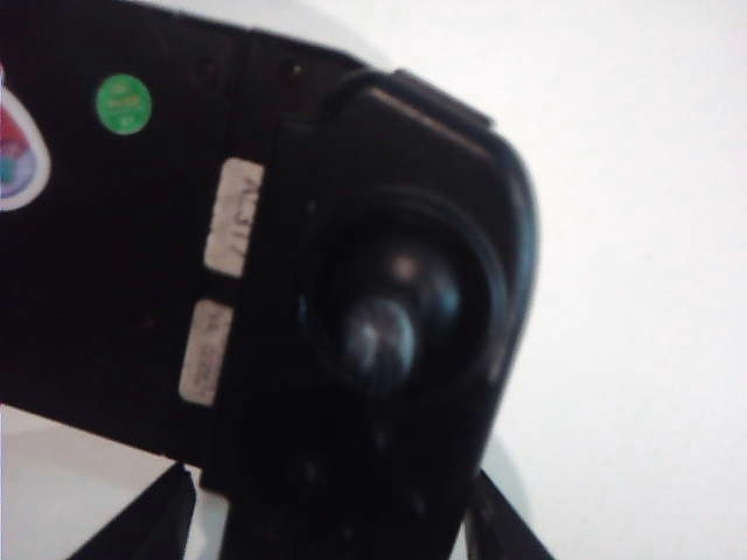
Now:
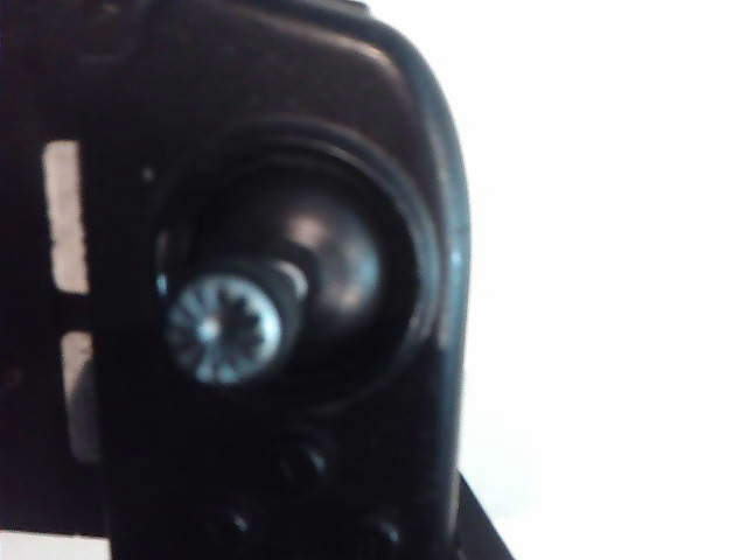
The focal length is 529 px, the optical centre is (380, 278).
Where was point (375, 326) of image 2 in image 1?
moved
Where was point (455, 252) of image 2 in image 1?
moved
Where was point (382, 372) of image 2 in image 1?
moved
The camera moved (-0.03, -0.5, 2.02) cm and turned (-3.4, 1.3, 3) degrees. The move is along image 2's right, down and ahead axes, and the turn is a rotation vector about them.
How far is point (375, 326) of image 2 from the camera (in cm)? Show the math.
In image 1: it moved, so can't triangulate
Depth by eye ≈ 6.7 cm
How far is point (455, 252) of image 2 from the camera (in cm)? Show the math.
In image 1: it moved, so can't triangulate
Depth by eye ≈ 6.5 cm
